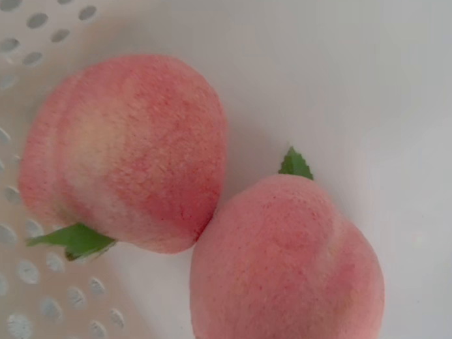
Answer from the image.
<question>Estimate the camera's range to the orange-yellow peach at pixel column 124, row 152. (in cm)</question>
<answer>12.8</answer>
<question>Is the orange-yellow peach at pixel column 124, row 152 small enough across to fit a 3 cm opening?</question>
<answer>No</answer>
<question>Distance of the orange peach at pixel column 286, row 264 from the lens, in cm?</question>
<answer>12.6</answer>
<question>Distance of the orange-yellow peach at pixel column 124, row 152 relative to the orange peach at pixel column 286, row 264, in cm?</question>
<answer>5.6</answer>
